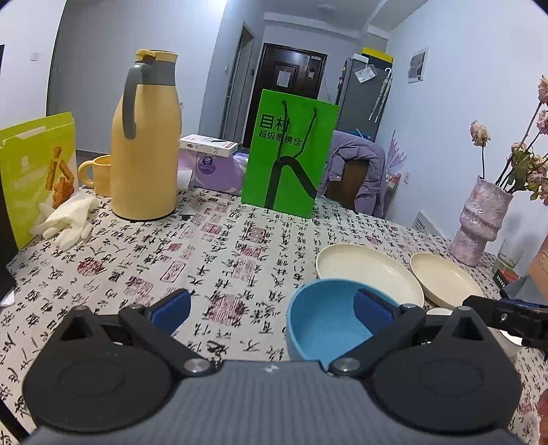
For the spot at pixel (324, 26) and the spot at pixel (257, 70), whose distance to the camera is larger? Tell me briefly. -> The spot at pixel (257, 70) is more distant.
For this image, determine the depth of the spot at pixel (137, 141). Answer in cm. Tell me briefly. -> Around 37 centimetres.
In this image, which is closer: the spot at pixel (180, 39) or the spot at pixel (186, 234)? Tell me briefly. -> The spot at pixel (186, 234) is nearer.
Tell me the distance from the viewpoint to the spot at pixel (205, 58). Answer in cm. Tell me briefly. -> Looks like 225 centimetres.
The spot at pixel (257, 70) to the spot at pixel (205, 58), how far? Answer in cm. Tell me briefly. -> Approximately 229 centimetres.
